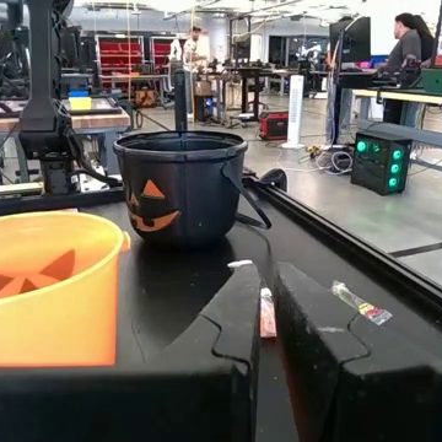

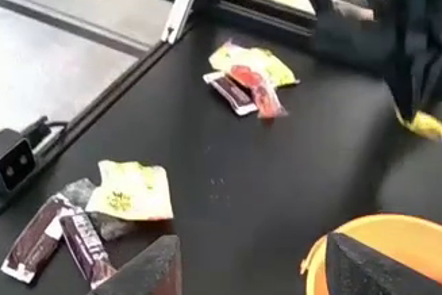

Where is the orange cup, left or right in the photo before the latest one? Left.
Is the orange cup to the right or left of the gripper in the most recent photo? Right.
